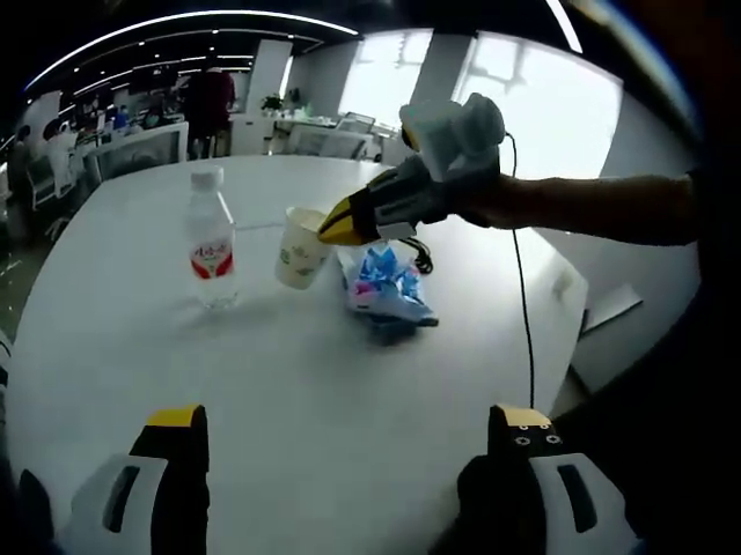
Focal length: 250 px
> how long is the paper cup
10.2 cm
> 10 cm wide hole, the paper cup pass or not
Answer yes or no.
Yes
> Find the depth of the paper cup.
27.8 cm
